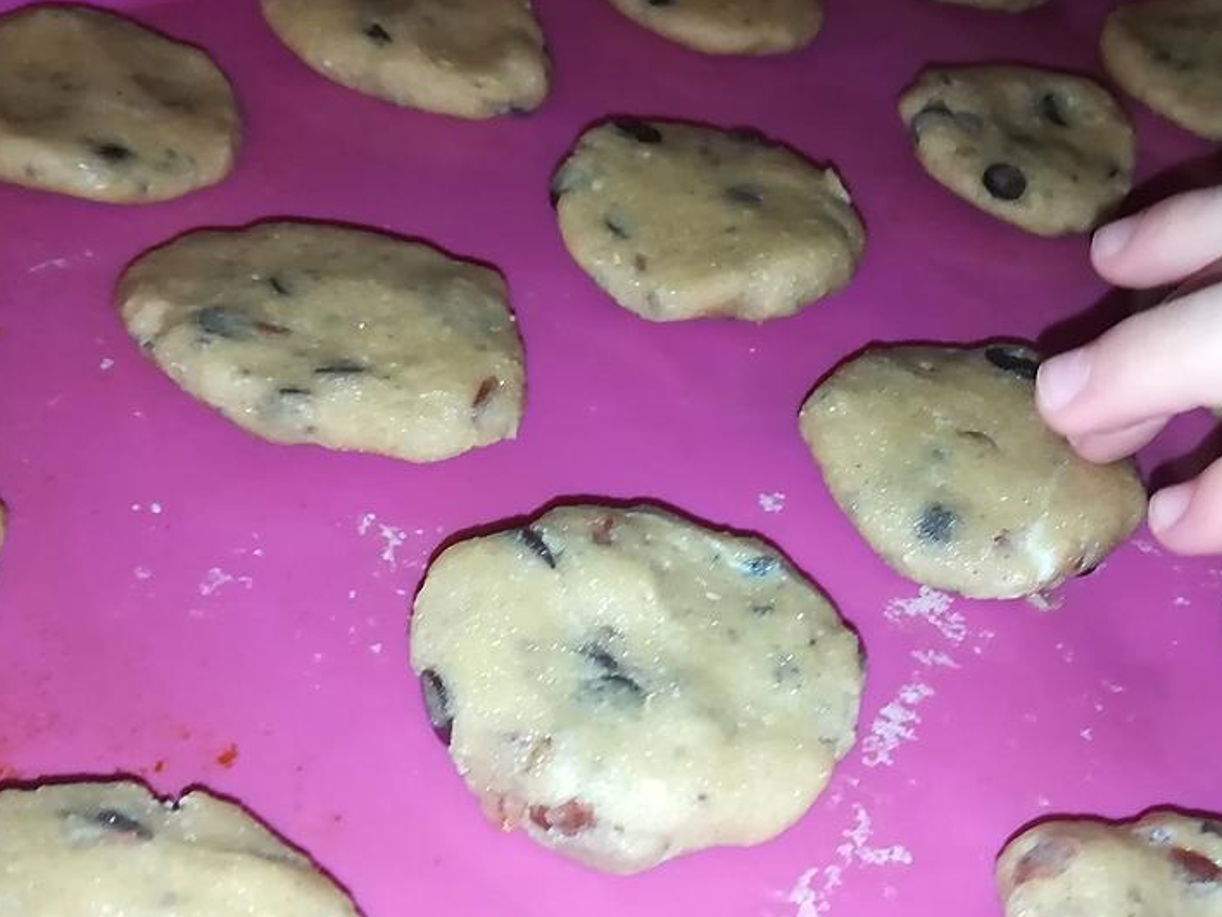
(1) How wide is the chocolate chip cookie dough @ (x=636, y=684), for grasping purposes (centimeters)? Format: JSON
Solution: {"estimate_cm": 5.3}
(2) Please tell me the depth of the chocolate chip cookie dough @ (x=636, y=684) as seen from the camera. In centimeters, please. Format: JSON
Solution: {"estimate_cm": 27.0}
